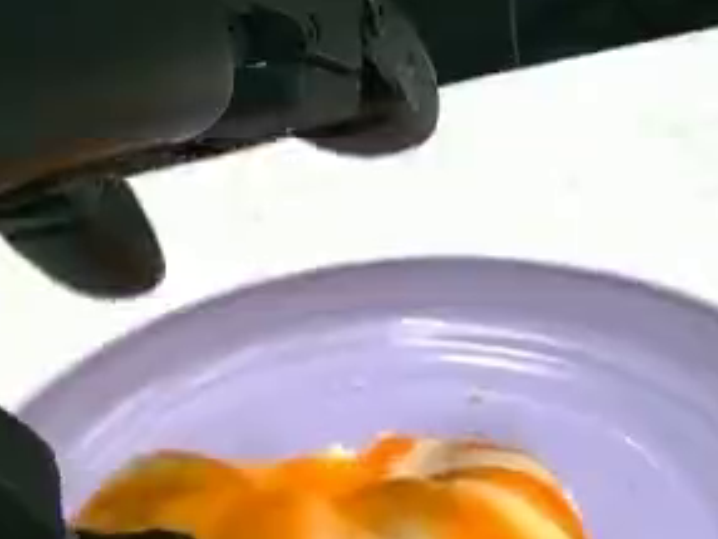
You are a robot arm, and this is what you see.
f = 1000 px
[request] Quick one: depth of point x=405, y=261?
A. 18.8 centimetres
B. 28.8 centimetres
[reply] B. 28.8 centimetres
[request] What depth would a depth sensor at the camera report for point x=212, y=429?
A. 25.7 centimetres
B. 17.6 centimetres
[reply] A. 25.7 centimetres
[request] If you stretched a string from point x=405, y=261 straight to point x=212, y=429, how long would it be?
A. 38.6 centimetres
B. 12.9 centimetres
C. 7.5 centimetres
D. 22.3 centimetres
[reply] C. 7.5 centimetres
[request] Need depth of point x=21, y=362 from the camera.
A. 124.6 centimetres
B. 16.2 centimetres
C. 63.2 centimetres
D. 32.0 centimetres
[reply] D. 32.0 centimetres
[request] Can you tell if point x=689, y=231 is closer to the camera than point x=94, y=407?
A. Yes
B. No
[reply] B. No
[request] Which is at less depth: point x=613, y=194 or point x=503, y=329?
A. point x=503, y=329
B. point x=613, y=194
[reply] A. point x=503, y=329
